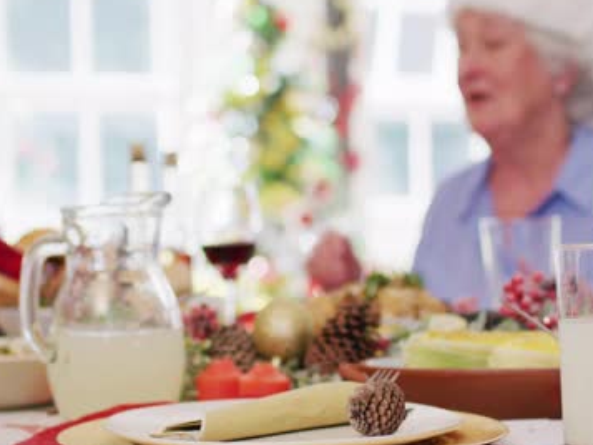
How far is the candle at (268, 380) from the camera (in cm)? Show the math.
Endpoints: (238, 391), (291, 379)
True span ≈ 5.1 cm
Span in the image = sqrt((291 - 238)^2 + (391 - 379)^2) = 54 px
Focal length ≈ 1290 px
Distance from the camera = focal length * true span / span in the image = 1290 * 5.1 / 54 = 121.8 cm
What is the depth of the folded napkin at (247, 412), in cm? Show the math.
Endpoints: (160, 431), (350, 401)
True span ≈ 13.7 cm
Span in the image = sqrt((350 - 160)^2 + (431 - 401)^2) = 192 px
Distance from the camera = focal length * true span / span in the image = 1290 * 13.7 / 192 = 92.0 cm
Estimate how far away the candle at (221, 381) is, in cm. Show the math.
Endpoints: (195, 378), (239, 378)
True span ≈ 4.3 cm
Span in the image = 239 - 195 = 44 px
Distance from the camera = focal length * true span / span in the image = 1290 * 4.3 / 44 = 126.1 cm
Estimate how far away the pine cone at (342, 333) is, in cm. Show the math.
Endpoints: (373, 299), (318, 371)
True span ≈ 9.8 cm
Span in the image = sqrt((373 - 318)^2 + (371 - 299)^2) = 91 px
Distance from the camera = focal length * true span / span in the image = 1290 * 9.8 / 91 = 138.9 cm
